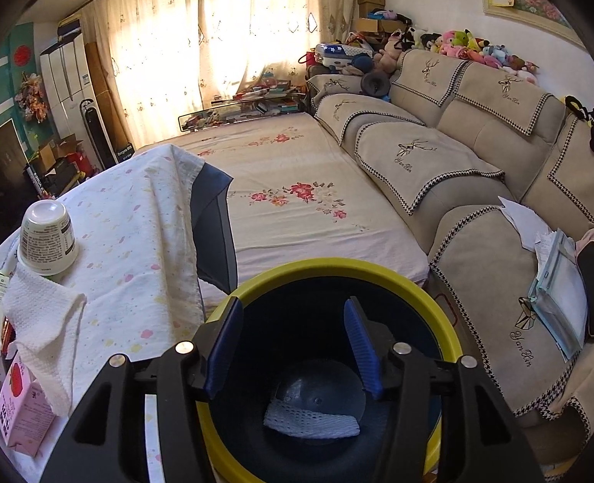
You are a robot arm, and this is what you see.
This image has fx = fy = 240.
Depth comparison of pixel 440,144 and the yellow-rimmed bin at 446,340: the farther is pixel 440,144.
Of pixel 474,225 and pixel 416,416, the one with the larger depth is pixel 474,225.
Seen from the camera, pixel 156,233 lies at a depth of 19.5 cm.
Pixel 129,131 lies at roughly 198.2 cm from the camera.
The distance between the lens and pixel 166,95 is 189.6 cm.
